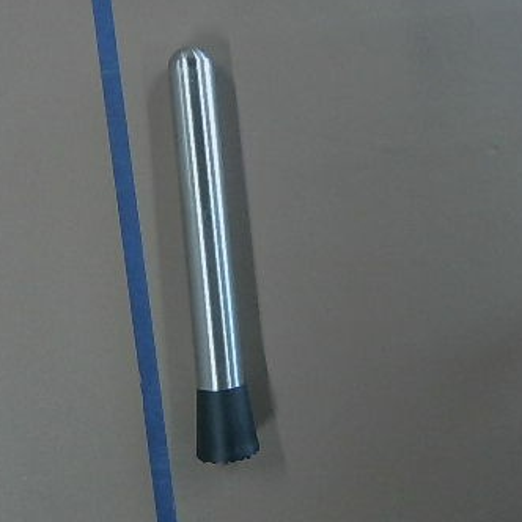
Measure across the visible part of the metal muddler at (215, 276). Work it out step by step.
Physical size ≈ 20.7 cm
Edge pixels: (199, 51), (228, 460)
Size in the image = sqrt((228 - 199)^2 + (460 - 51)^2) = 410 px
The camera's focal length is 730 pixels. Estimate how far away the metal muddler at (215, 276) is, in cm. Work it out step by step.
Distance from the camera = focal length * physical size / size in the image = 730 * 20.7 / 410 = 36.9 cm
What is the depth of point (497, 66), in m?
0.41
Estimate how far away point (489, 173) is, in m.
0.41
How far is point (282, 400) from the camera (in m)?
0.39
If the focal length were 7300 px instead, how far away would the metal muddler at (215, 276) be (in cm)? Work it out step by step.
Distance from the camera = focal length * physical size / size in the image = 7300 * 20.7 / 410 = 368.6 cm
